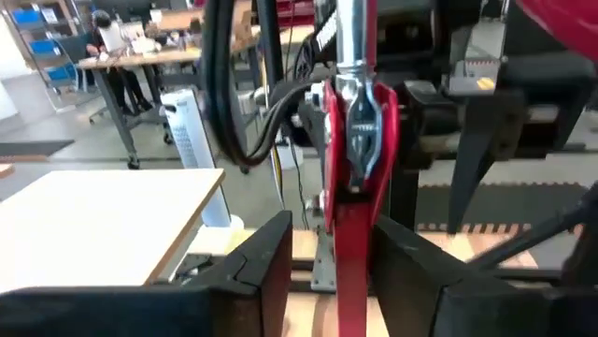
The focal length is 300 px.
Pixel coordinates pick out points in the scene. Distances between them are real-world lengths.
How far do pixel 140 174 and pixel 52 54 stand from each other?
14.491ft

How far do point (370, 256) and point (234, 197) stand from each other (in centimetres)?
228.6

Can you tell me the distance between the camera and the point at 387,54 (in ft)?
0.68

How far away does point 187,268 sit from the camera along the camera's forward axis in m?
0.66

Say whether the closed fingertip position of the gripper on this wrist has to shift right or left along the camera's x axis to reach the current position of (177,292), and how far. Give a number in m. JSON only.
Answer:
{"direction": "left", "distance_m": 0.024}

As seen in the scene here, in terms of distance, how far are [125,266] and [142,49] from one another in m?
2.42

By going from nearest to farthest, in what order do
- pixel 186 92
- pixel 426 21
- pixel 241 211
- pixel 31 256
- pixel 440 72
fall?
pixel 426 21 → pixel 440 72 → pixel 31 256 → pixel 186 92 → pixel 241 211

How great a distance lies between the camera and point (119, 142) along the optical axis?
3290mm

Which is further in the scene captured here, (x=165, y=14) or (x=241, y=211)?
(x=165, y=14)

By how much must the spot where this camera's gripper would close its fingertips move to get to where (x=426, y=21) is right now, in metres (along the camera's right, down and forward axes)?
(0.062, -0.105, 0.063)

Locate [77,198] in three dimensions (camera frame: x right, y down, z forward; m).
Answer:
(-0.756, 0.092, 1.009)

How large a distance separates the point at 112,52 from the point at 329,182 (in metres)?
3.18

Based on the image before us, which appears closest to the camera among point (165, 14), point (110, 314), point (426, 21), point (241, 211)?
point (110, 314)

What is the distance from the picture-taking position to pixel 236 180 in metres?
2.55

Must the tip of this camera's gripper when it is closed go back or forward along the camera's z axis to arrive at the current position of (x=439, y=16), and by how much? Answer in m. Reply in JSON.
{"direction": "forward", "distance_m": 0.060}

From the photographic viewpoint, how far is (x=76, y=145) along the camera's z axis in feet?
11.02

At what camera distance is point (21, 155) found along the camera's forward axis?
10.640 feet

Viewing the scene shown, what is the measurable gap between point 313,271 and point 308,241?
0.369 feet

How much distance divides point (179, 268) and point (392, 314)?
671 mm

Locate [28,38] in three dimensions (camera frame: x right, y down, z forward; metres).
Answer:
(-3.672, -1.782, 4.032)

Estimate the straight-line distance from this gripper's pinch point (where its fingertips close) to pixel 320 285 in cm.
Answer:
52.1

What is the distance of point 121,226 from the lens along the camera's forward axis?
851 mm

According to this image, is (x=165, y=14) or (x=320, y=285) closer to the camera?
(x=320, y=285)

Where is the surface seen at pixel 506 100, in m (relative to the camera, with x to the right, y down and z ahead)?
(0.113, -0.039, 0.165)

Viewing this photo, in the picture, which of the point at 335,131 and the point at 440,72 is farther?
the point at 440,72

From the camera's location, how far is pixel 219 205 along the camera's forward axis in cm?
141.7

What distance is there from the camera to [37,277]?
70.6 centimetres
